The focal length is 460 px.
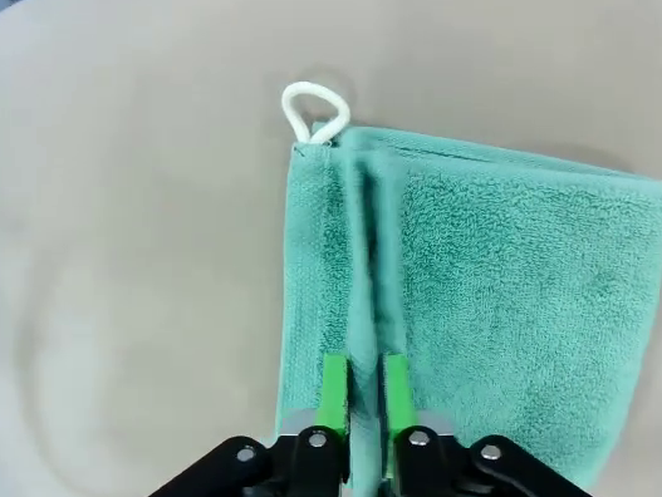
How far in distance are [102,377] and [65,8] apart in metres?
0.224

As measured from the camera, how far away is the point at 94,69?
21.2 centimetres

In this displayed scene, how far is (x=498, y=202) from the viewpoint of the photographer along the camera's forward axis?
0.167m

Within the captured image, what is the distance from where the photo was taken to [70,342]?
0.253m

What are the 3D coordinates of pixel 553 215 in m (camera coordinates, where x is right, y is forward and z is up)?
(0.086, 0.163, 0.013)

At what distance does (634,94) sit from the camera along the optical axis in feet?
0.556

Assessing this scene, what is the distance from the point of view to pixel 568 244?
164 mm

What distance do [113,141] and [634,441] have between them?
1.094 ft

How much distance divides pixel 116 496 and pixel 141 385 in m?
0.119

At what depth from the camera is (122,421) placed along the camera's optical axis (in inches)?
10.18

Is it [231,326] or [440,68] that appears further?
[231,326]

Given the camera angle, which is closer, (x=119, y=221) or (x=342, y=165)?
(x=342, y=165)

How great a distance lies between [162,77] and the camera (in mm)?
207

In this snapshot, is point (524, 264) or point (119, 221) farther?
point (119, 221)

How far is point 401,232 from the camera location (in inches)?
7.03

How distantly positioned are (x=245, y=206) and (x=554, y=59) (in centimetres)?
15.8

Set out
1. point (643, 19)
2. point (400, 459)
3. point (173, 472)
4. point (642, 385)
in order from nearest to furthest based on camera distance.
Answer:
point (400, 459) < point (643, 19) < point (642, 385) < point (173, 472)

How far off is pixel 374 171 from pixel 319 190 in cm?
2.6

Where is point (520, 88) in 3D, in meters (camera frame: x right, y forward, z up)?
(0.082, 0.180, 0.071)

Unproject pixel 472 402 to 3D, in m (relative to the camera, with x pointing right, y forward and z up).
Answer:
(0.061, 0.184, -0.067)

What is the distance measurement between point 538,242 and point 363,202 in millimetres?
72

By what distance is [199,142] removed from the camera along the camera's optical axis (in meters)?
0.210

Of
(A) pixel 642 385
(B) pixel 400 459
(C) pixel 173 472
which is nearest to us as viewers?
(B) pixel 400 459
